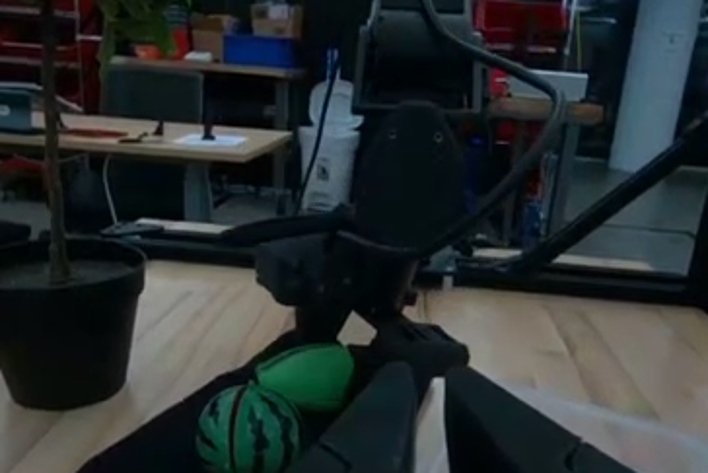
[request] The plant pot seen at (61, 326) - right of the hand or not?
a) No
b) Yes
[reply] a
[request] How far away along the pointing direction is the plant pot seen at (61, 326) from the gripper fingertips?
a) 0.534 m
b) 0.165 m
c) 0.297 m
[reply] c
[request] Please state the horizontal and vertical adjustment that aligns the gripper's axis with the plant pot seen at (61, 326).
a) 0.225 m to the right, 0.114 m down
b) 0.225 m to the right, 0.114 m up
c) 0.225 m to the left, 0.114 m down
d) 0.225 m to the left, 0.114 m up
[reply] c
